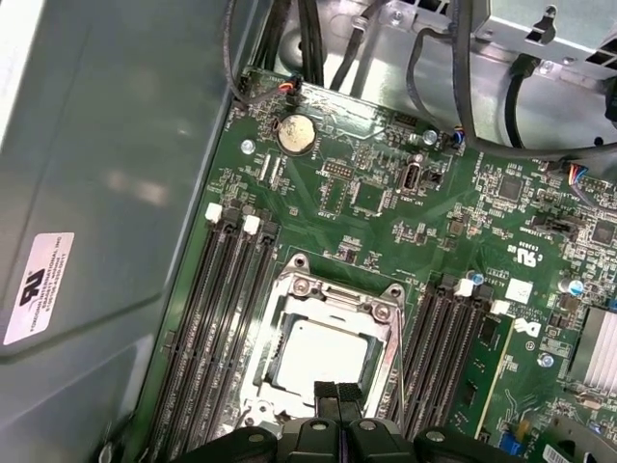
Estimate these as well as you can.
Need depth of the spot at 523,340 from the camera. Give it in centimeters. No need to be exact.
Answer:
21 centimeters
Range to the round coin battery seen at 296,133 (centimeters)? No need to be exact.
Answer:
21 centimeters
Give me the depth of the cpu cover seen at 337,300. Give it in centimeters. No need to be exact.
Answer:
21 centimeters
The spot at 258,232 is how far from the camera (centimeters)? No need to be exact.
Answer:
20 centimeters
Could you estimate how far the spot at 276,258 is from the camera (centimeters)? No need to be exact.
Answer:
21 centimeters
